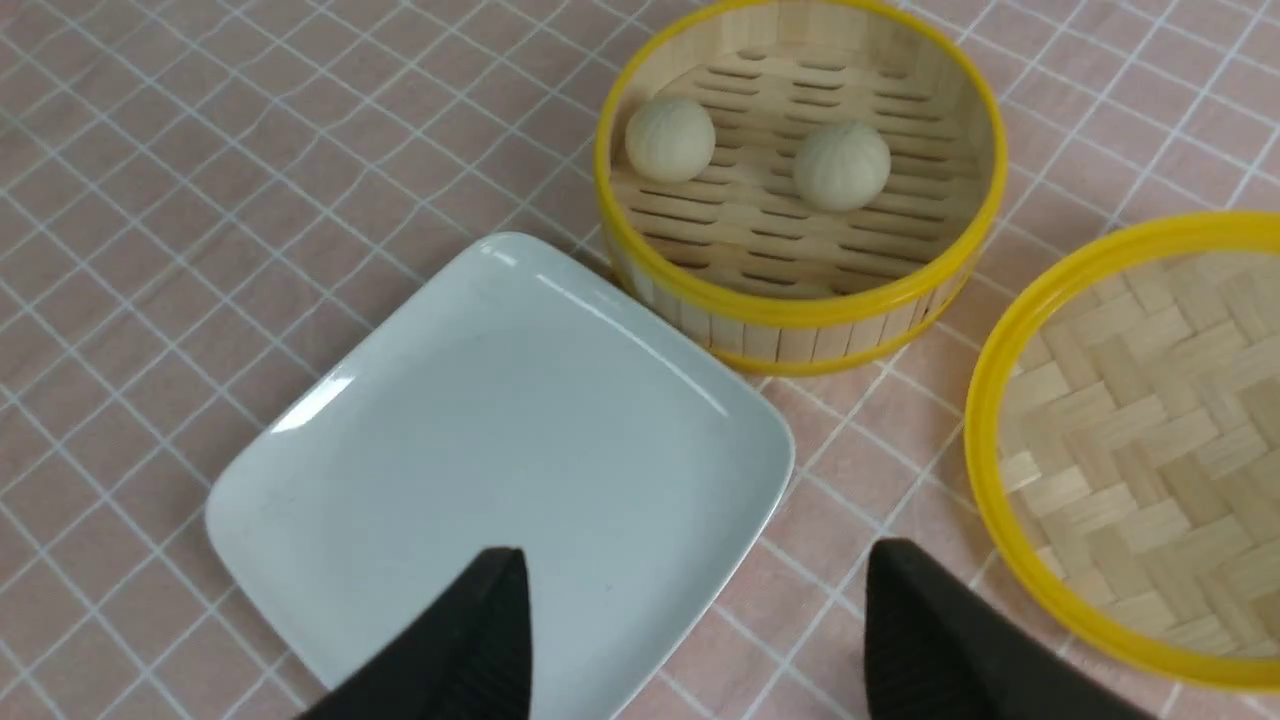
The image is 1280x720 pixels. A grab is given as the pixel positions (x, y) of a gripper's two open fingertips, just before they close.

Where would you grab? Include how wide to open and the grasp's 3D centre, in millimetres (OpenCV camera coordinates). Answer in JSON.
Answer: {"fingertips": [[775, 172], [905, 183]], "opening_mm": 75, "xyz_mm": [105, -116, 529]}

